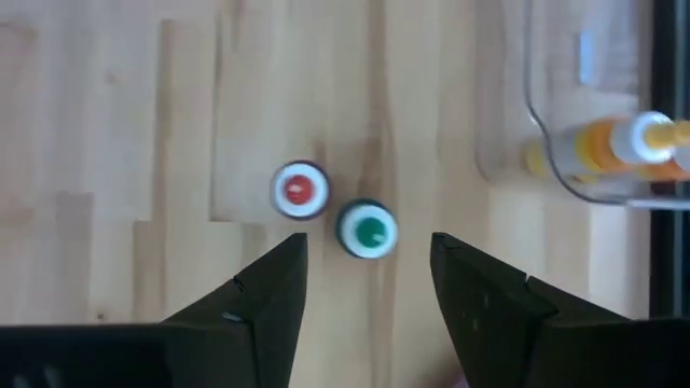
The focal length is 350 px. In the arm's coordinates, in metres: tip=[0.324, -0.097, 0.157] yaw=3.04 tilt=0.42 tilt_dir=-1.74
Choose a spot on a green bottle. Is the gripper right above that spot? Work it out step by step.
Green bottle: at (368, 231)
Going straight down, the gripper lands at: (359, 238)
Offset right in the image ≈ 0.005 m
Offset up in the image ≈ 0.004 m
Image right, in the arm's axes = (cos(yaw), sin(yaw)) = (cos(3.04), sin(3.04)) = (-0.995, 0.101)
Image up, in the arm's axes = (-sin(yaw), cos(yaw)) = (-0.101, -0.995)
Move = offset right × image right + offset up × image up = 0.005 × (-0.995, 0.101) + 0.004 × (-0.101, -0.995) = (-0.005, -0.003) m
Goal = tip + move = (0.324, -0.097) + (-0.005, -0.003) = (0.319, -0.100) m
Length of the move = √((-0.005)² + (-0.003)²) = 0.006 m
Lined up (within 0.02 m)? 0.006 < 0.02, so yes
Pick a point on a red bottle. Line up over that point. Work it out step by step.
Red bottle: at (299, 191)
Going straight down, the gripper lands at: (359, 238)
Offset right in the image ≈ -0.031 m
Offset up in the image ≈ 0.024 m
Image right, in the arm's axes = (cos(yaw), sin(yaw)) = (cos(3.04), sin(3.04)) = (-0.995, 0.101)
Image up, in the arm's axes = (-sin(yaw), cos(yaw)) = (-0.101, -0.995)
Move = offset right × image right + offset up × image up = -0.031 × (-0.995, 0.101) + 0.024 × (-0.101, -0.995) = (0.028, -0.027) m
Goal = tip + move = (0.324, -0.097) + (0.028, -0.027) = (0.352, -0.124) m
Length of the move = √(0.028² + (-0.027)²) = 0.039 m
Already lined up (within 0.02 m)? 0.039 ≥ 0.02, so no
